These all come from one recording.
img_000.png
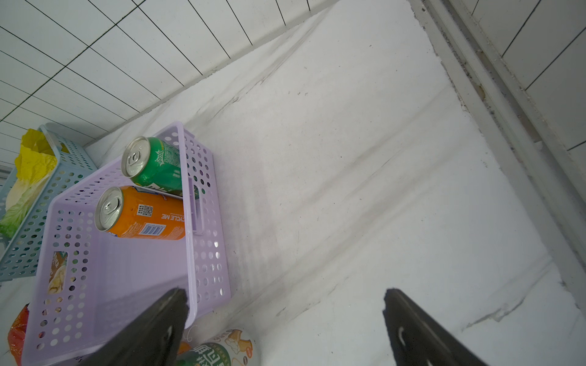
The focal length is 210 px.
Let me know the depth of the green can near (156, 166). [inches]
10.6 inches.

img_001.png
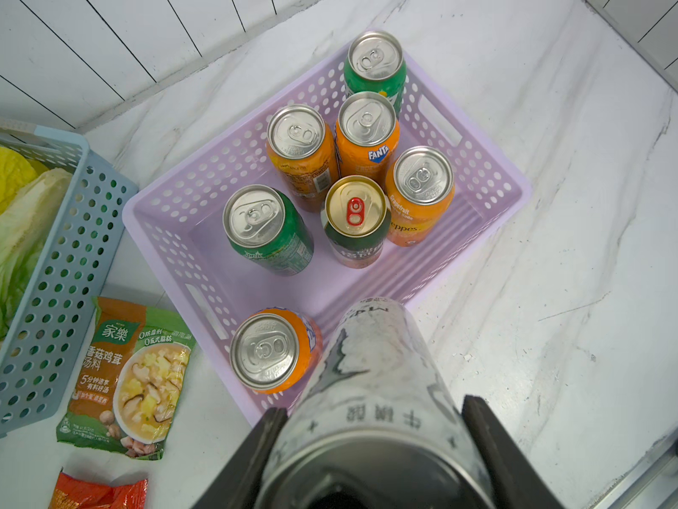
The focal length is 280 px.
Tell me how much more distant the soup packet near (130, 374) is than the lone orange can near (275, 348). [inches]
4.2 inches.

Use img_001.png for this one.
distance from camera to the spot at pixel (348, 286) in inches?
13.5 inches.

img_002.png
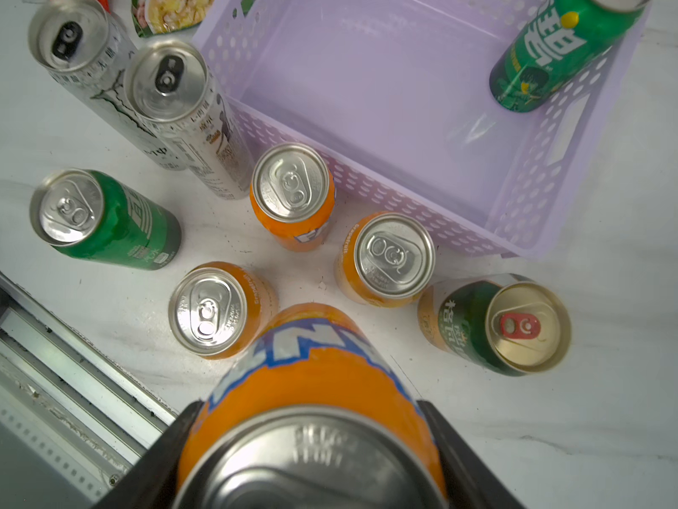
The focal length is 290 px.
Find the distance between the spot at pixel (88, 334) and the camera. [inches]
11.1 inches.

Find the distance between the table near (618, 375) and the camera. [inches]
12.4 inches.

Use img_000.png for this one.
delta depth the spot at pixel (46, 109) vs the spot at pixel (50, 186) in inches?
2.6 inches.

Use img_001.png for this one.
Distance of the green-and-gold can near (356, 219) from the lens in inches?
9.6 inches.

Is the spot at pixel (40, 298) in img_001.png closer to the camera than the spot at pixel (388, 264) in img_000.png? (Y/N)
N.

